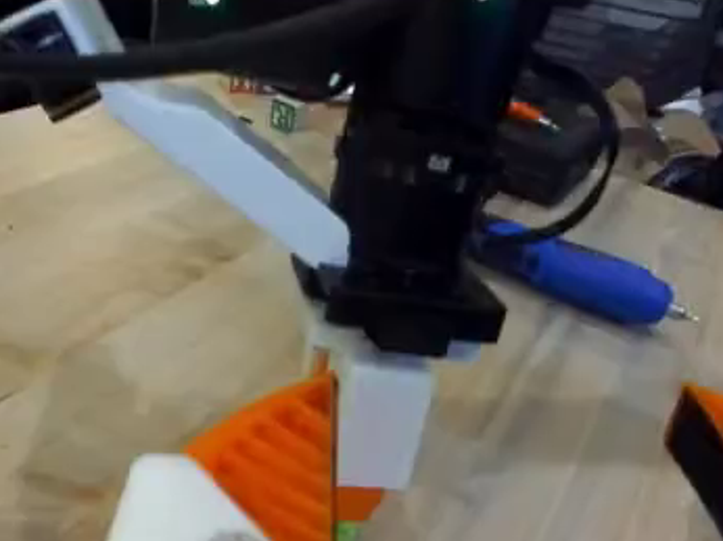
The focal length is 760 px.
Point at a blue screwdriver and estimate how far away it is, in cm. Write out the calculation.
Pixel: (573, 274)
Opposite edges: (574, 307), (594, 252)
Span in the image = √((594 - 574)² + (307 - 252)²) = 59 px
True span ≈ 4.5 cm
Depth = focal length × true span / span in the image = 760 × 4.5 / 59 = 58.0 cm
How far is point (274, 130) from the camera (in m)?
0.817
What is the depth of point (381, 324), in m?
0.263
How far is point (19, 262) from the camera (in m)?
0.519
